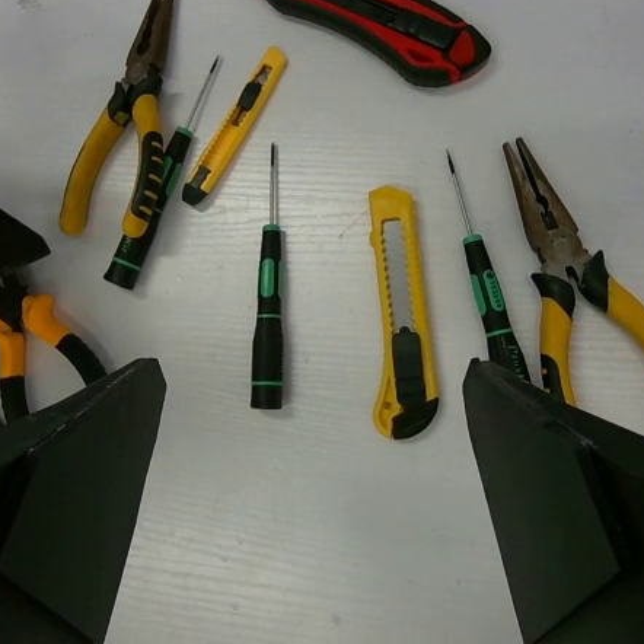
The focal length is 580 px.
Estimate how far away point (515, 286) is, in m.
0.281
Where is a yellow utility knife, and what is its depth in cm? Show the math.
Pixel: (407, 402)
Opposite edges: (401, 189), (406, 437)
Apparent span = √((406 - 401)² + (437 - 189)²) = 248 px
True span ≈ 12.3 cm
Distance from the camera = focal length × true span / apparent span = 580 × 12.3 / 248 = 28.8 cm
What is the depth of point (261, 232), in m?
0.316
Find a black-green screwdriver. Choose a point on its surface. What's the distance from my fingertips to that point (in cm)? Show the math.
Where the fingertips would meet: at (309, 372), depth ≈ 14.9 cm
Black-green screwdriver: at (267, 337), depth ≈ 29.4 cm
Forward = object depth - fingertip depth = 29.4 - 14.9 = 14.5 cm
Right of the fingertips ≈ -2.2 cm
Down from the fingertips ≈ 0.2 cm
Distance = √(forward² + right² + down²) = √(14.5² + (-2.2)² + 0.2²) = 14.7 cm
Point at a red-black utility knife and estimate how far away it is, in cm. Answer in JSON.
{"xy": [417, 35], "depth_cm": 29.1}
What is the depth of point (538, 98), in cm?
29.0
